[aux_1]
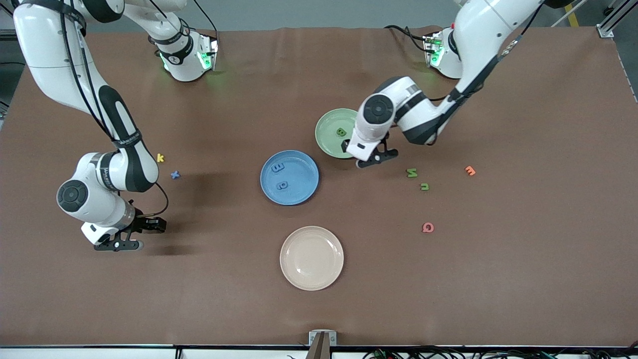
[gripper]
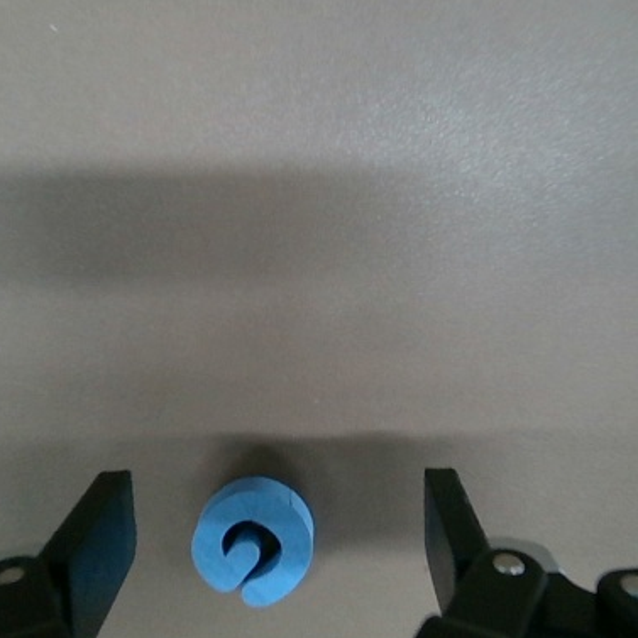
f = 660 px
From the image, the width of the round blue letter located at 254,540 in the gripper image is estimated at 32 millimetres.
